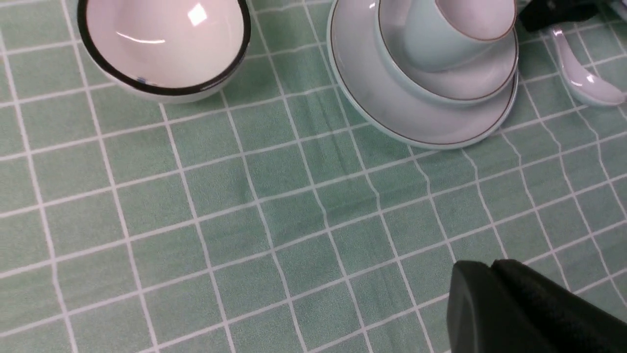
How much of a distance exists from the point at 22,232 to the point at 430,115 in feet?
1.06

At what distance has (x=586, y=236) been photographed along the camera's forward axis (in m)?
0.41

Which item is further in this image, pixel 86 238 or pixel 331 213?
pixel 331 213

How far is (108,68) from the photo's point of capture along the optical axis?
286 mm

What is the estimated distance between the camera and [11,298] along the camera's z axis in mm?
287

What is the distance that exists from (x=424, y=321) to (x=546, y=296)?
272 mm

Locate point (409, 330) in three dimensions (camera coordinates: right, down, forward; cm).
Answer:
(7.4, 11.6, 34.7)

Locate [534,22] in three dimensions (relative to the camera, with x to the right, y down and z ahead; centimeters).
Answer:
(22.1, -16.1, 44.9)

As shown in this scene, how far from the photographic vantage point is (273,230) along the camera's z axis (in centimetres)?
33.9

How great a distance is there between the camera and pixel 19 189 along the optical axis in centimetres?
30.4

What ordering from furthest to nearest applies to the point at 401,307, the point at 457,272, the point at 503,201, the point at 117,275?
the point at 503,201
the point at 401,307
the point at 117,275
the point at 457,272

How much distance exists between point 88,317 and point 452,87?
1.082 feet

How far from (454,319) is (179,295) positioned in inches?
9.47

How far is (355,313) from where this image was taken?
0.34 m

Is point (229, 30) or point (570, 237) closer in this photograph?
point (229, 30)

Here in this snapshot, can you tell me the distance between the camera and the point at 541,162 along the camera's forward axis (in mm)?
418

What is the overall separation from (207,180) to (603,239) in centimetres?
36.2

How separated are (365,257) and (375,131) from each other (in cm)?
10.9

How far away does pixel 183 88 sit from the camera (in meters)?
0.29

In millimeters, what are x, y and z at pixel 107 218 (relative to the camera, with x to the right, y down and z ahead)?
(-146, 26, 313)

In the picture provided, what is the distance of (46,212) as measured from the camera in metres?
0.30

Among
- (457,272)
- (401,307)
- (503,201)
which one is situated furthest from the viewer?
(503,201)

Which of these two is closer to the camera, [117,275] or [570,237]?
[117,275]
